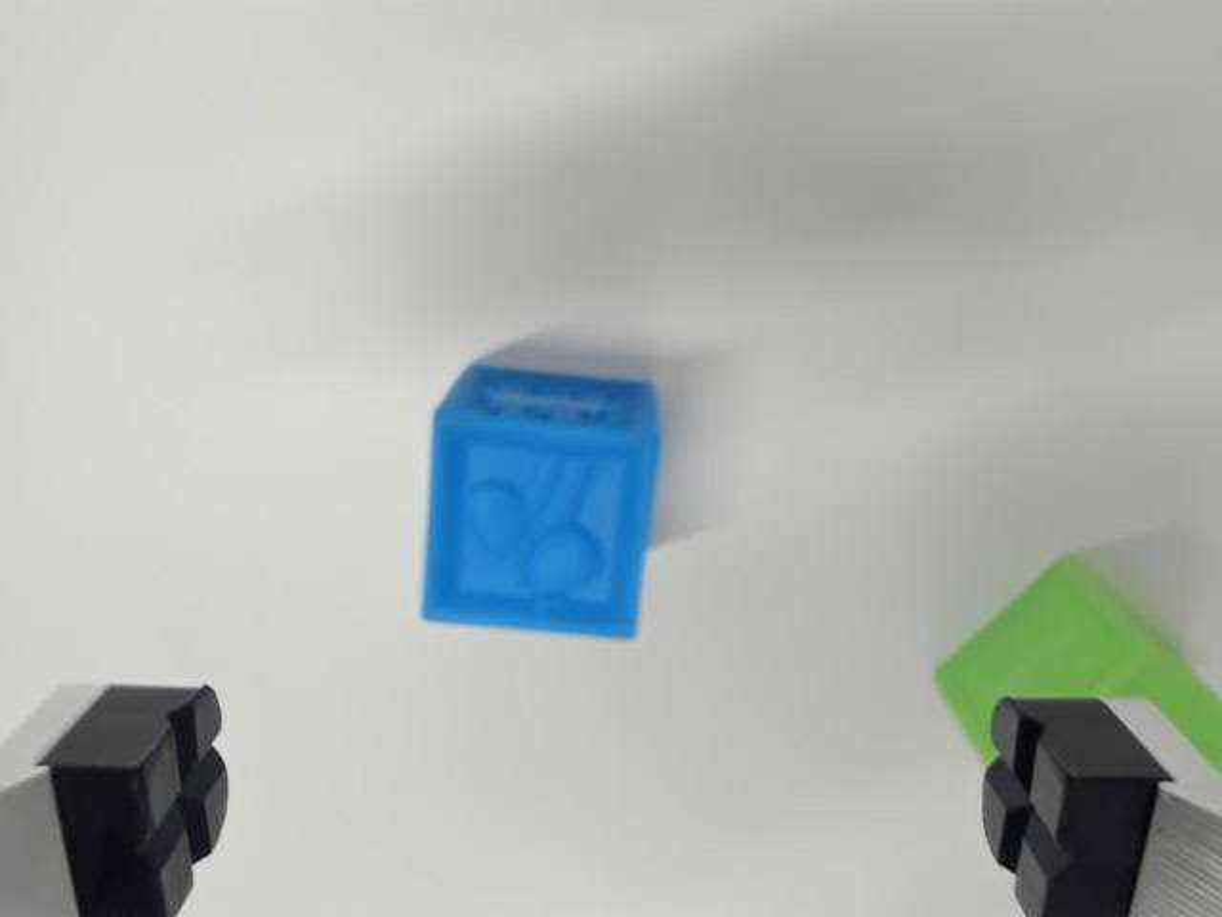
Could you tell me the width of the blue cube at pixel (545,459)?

It measures about 5.2 centimetres.

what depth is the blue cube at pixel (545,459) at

Looks like 22.8 centimetres.

